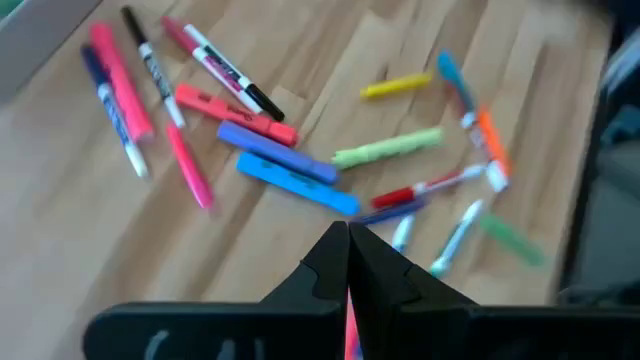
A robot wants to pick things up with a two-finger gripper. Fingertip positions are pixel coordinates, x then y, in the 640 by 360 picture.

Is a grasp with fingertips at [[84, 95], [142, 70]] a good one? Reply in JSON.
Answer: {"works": true}

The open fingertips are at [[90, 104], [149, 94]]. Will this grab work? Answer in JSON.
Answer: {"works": true}

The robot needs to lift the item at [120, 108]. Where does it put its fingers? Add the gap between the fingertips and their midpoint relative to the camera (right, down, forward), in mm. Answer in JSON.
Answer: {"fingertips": [[82, 108], [155, 87]], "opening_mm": 65, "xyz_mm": [-188, -79, 298]}

